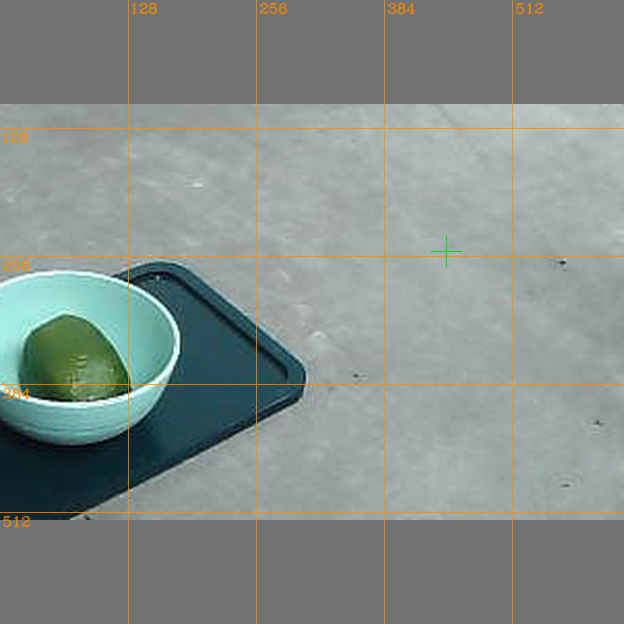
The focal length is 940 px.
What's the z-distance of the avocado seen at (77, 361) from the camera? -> Roughly 53.4 centimetres.
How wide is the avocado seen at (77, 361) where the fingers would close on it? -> That'd be about 5.7 centimetres.
